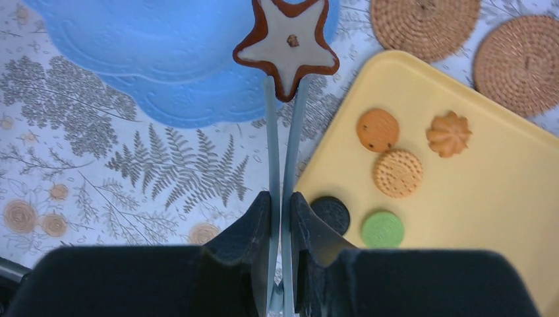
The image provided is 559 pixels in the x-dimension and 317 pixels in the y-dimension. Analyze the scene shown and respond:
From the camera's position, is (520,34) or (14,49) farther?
(14,49)

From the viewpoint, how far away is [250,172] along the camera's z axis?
30.6cm

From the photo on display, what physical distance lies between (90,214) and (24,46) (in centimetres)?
19.3

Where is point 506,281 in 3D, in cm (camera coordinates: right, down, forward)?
(2.5, 1.3, 3.1)

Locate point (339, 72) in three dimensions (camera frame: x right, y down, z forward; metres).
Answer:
(0.059, -0.091, 0.292)

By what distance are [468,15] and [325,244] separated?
31.1 cm

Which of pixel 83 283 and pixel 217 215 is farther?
pixel 217 215

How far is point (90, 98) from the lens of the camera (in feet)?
1.003

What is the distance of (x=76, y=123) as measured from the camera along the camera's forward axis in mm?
309

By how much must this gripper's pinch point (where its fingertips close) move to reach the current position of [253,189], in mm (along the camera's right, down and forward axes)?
(-30, 12, 159)

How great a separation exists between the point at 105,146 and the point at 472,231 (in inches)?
15.98

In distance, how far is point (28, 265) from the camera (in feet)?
1.074

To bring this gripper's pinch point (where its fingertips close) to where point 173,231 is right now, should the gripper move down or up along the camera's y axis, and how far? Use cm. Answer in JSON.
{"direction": "down", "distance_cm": 5.9}

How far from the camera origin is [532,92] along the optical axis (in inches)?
11.13

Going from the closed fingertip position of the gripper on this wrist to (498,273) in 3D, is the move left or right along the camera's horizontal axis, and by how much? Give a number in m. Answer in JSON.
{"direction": "right", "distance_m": 0.025}

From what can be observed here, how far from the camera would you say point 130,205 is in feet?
1.035

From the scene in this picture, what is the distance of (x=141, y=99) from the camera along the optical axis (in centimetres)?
28.4

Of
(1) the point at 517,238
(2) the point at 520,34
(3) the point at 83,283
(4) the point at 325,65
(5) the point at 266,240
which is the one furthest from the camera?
(1) the point at 517,238

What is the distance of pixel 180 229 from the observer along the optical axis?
0.316 metres

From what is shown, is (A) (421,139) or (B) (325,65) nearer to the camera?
(B) (325,65)

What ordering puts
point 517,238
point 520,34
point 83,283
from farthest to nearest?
point 517,238
point 520,34
point 83,283

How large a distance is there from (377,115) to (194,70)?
184 millimetres

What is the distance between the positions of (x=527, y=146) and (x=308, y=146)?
223 millimetres

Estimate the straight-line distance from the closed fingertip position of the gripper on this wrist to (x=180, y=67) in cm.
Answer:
11.1

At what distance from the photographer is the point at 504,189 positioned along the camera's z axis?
0.963ft

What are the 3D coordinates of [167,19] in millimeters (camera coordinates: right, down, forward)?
(-79, -98, 196)
